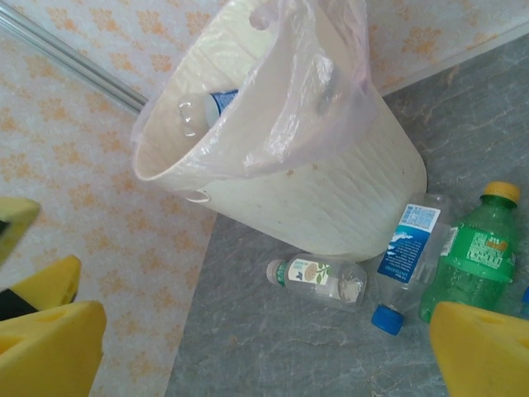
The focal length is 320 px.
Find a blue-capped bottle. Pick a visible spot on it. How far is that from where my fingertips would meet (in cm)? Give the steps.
Where the fingertips would meet: at (269, 317), depth ≈ 9.3 cm
Blue-capped bottle: at (408, 265), depth ≈ 34.3 cm
Ahead = object depth − fingertip depth = 34.3 − 9.3 = 25.0 cm
Right of the fingertips ≈ 15.0 cm
Down from the fingertips ≈ 3.9 cm
Distance = √(ahead² + right² + down²) = √(25.0² + 15.0² + 3.9²) = 29.4 cm
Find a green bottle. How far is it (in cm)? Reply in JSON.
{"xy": [474, 273], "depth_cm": 29.4}
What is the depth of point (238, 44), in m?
0.44
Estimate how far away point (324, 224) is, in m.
0.36
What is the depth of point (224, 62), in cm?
46.0
